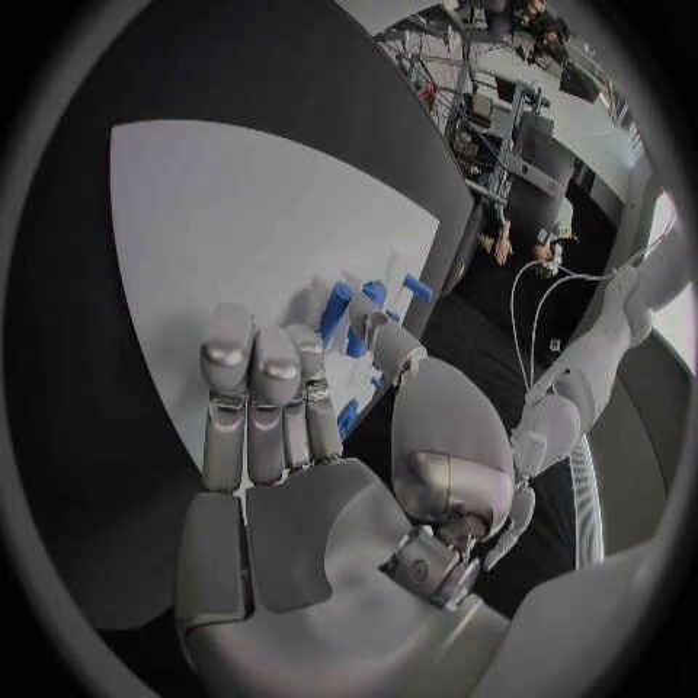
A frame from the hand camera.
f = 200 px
Operator: What distance is the board at <247, 218> from the camera at?
Robot: The board at <247, 218> is at a depth of 0.078 metres.
Operator: how far away is point <502, 399> from the board at <247, 218>
Robot: distance from the board at <247, 218> to point <502, 399> is roughly 1.794 metres
Operator: point <374, 246> further than 0.3 metres from cam
Return a boolean.
Robot: False
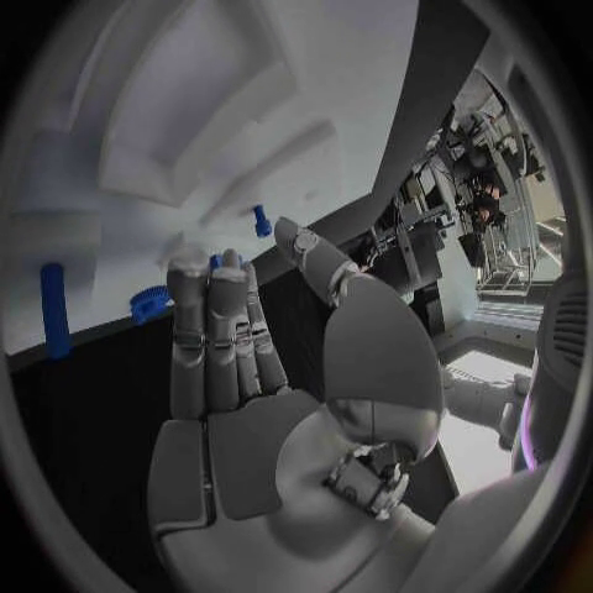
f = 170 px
Operator: What distance is point <266, 122> from the camera at?
Robot: Point <266, 122> is at a depth of 0.066 metres.
Operator: how far away is the small blue peg at <261, 221> from point <240, 247>
Robot: distance from point <240, 247> to the small blue peg at <261, 221> is roughly 0.090 metres
Operator: point <274, 141> further than 0.19 metres from cam
Return a boolean.
Robot: False
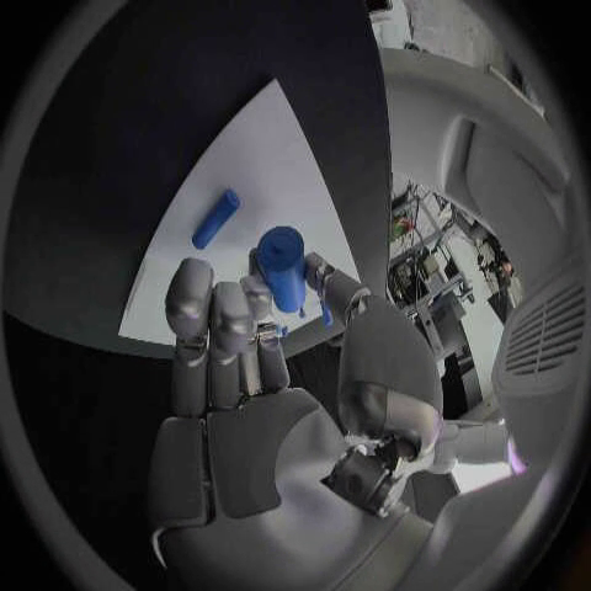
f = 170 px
Operator: What distance is the board at <265, 160> from the camera at?
Robot: The board at <265, 160> is at a depth of 0.106 metres.
Operator: how far away is the board at <265, 160> from the loose blue peg at <216, 219>
Robot: distance from the loose blue peg at <216, 219> to the board at <265, 160> is roughly 0.053 metres
Operator: point <291, 304> further than 0.3 metres from cam
Return a boolean.
Robot: False
